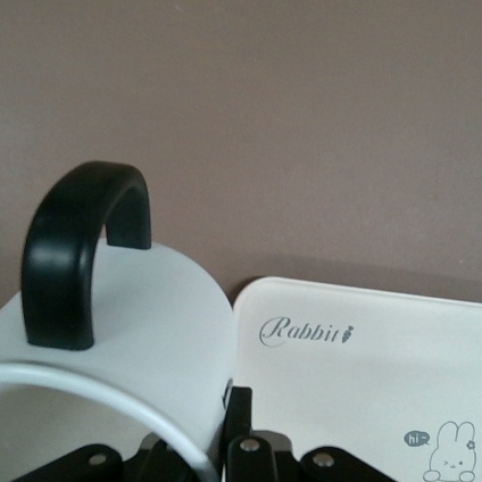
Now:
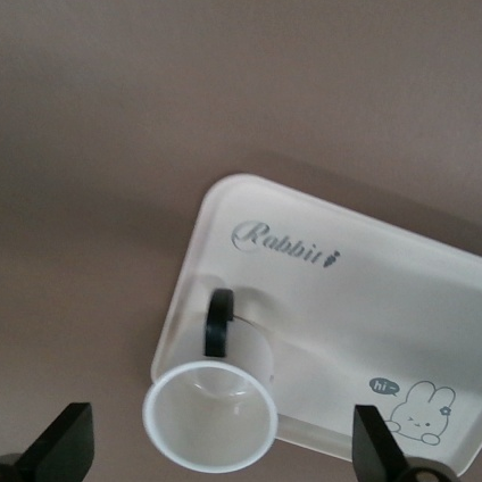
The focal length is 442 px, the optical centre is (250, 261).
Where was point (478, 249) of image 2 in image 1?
[454, 296]
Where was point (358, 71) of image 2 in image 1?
[333, 177]
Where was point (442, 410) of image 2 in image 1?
[468, 445]
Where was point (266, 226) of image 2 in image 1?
[287, 319]
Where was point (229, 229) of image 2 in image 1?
[256, 330]
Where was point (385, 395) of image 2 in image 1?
[420, 446]
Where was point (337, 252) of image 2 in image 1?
[350, 327]
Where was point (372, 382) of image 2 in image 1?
[406, 437]
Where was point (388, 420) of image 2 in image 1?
[428, 470]
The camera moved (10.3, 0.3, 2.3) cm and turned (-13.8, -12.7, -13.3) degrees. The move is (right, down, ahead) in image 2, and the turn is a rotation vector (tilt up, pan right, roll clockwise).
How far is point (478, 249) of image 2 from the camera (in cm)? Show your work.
Match in image 1: (454, 296)
Lens distortion: small
Corrected for the turn = (454, 296) rotated by (13.8, 12.7, 13.3) degrees = (584, 252)
Disparity in x = 584 − 478 = 106 px
Pixels from centre = 584 − 250 = 334 px
Depth = (focal length × move right − pixels from centre × move ahead) ÷ disparity = (442 × 10.3 − 334 × 2.3) ÷ 106 = (4552.6 − 768.2) ÷ 106 = 3784.4 ÷ 106 = 35.7 cm
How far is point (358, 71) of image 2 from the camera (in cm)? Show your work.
Match in image 1: (333, 177)
Lens distortion: small
Corrected for the turn = (333, 177) rotated by (13.8, 12.7, 13.3) degrees = (486, 86)
Disparity in x = 486 − 358 = 128 px
Pixels from centre = 486 − 250 = 236 px
Depth = (focal length × move right − pixels from centre × move ahead) ÷ disparity = (442 × 10.3 − 236 × 2.3) ÷ 128 = (4552.6 − 542.8) ÷ 128 = 4009.8 ÷ 128 = 31.3 cm
